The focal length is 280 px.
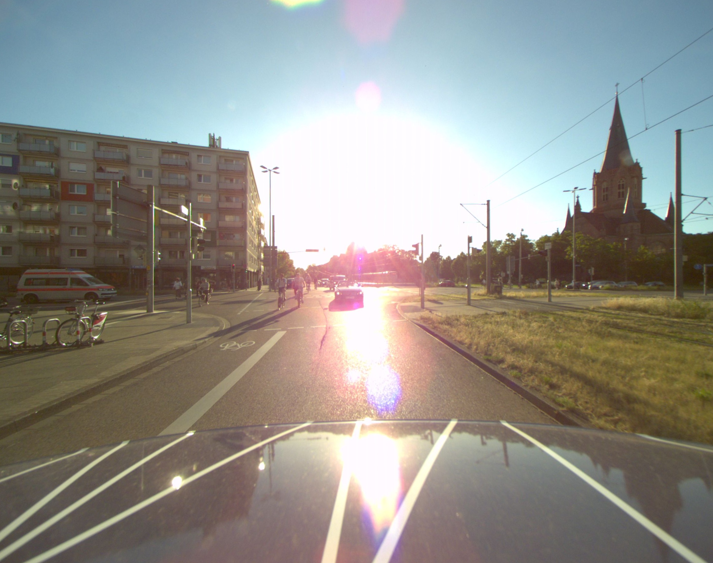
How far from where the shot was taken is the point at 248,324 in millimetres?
10623

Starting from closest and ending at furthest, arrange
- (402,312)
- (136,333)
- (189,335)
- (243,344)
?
(243,344), (189,335), (136,333), (402,312)

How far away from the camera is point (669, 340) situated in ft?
22.3

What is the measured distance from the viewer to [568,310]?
12770 mm

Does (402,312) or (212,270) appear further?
(212,270)

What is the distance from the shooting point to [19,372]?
5267 mm

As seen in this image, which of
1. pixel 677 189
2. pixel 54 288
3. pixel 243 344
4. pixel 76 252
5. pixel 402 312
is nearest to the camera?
pixel 243 344

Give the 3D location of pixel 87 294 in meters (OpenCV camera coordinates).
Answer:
(-19.59, 0.93, 20.67)

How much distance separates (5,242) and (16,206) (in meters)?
4.78

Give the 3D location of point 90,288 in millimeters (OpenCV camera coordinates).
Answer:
(-19380, 495, 20677)

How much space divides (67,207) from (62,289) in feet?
84.6

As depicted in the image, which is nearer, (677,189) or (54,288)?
(677,189)

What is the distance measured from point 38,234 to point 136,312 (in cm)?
3514

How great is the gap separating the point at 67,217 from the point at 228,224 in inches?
765

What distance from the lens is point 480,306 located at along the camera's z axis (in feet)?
47.4

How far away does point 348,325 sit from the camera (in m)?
9.76

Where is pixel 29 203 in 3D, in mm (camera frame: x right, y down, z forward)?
(-41874, -10046, 36409)

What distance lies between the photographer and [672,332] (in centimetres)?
791

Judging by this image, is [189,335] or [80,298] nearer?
[189,335]

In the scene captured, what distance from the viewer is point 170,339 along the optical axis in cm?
809

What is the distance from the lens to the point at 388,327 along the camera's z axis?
9.31m

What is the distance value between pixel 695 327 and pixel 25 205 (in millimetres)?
59747

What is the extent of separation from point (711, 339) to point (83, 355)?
588 inches
